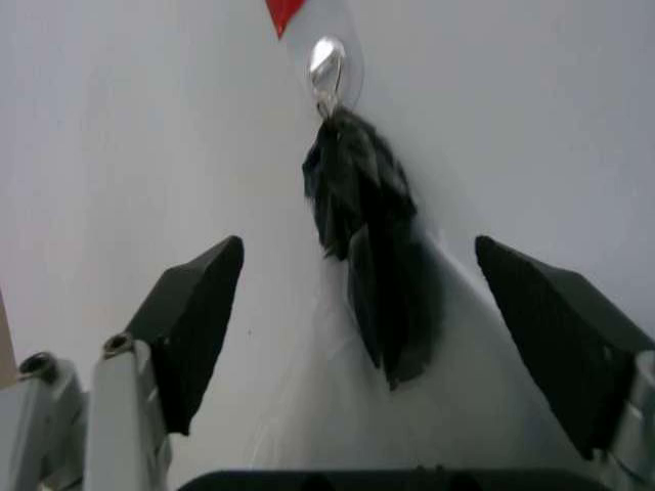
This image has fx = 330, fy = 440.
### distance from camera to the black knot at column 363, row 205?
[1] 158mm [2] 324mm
[1]

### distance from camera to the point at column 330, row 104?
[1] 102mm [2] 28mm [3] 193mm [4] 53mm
[3]

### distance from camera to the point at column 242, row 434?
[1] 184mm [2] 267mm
[2]

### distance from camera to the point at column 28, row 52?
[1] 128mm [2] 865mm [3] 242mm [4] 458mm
[4]

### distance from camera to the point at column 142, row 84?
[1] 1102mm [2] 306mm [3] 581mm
[2]

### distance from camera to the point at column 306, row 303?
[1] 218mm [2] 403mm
[1]

